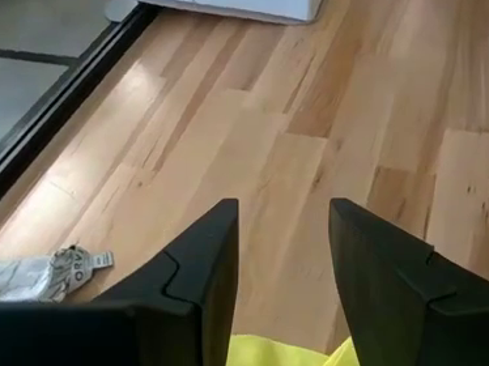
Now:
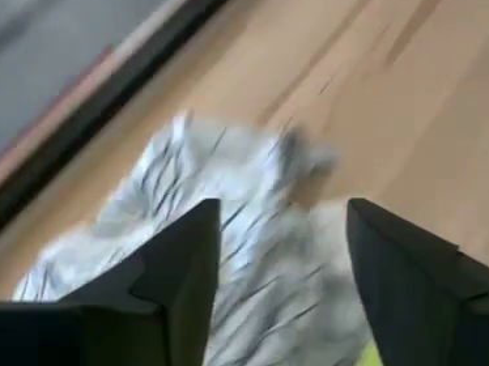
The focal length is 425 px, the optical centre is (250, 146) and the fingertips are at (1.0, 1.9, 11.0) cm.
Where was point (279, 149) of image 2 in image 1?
[57, 260]
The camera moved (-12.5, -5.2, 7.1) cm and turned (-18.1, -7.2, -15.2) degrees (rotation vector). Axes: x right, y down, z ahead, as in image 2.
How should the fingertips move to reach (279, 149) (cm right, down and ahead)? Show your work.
In image 1: (57, 260)
Lens distortion: small
Corrected for the turn = (57, 260) rotated by (18.1, 7.2, 15.2) degrees = (116, 78)
Parallax in x = 116 - 279 = -163 px
Pixels from centre = 116 - 250 = -134 px
Depth = (focal length × move right - pixels from centre × move ahead) / parallax = (425 × (-12.5) - (-134) × 7.1) / (-163) = (-5312.5 - (-951.4)) / (-163) = -4361.1 / (-163) = 26.8 cm
Right of the camera = (x - centre x) × depth / focal length = (279 - 250) × 26.8 / 425 = 1.8 cm
Down from the camera = (y - centre y) × depth / focal length = (149 - 146) × 26.8 / 425 = 0.2 cm
From the fingertips = (right, down, depth) - fingertips = (1.8, 0.2, 26.8) - (1.0, 1.9, 11.0) = (0.8, -1.7, 15.8) cm
Would the fingertips close on that exact spot? no
